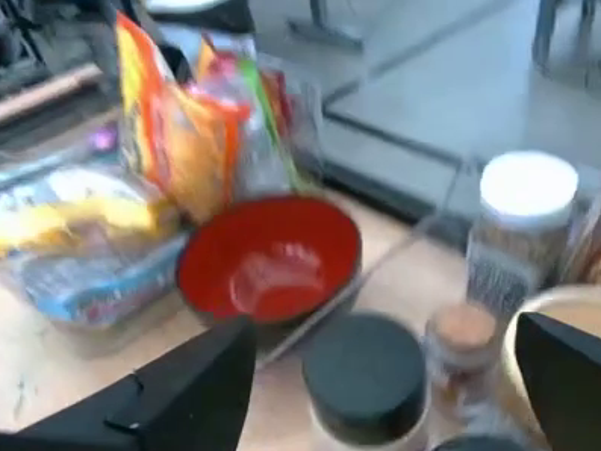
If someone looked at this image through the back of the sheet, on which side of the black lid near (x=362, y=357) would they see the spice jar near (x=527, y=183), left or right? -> Left
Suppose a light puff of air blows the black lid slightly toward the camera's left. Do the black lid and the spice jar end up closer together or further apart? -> Further apart
